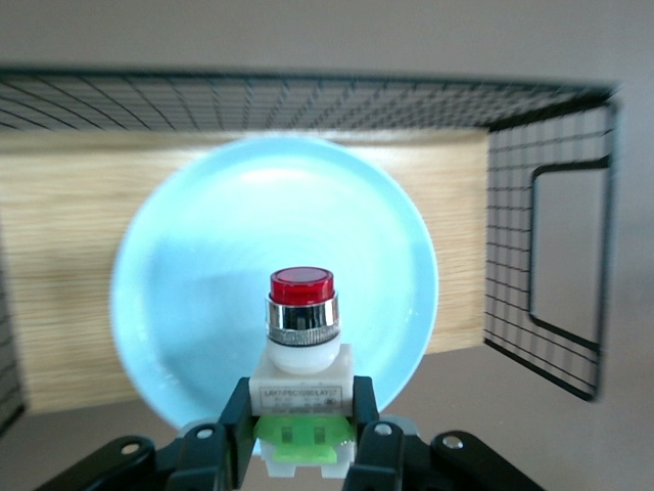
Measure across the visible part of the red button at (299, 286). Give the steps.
Real size ~ 2.3 cm
Opposite edges: (271, 286), (333, 286)
Size in pixels = 333 - 271 = 62 px
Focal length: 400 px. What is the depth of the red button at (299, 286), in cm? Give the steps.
Distance = focal length * real size / size in pixels = 400 * 2.3 / 62 = 14.8 cm
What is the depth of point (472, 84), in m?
0.26
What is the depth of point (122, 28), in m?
0.34
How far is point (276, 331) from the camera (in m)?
0.14
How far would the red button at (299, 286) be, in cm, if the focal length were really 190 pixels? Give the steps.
Distance = focal length * real size / size in pixels = 190 * 2.3 / 62 = 7.0 cm
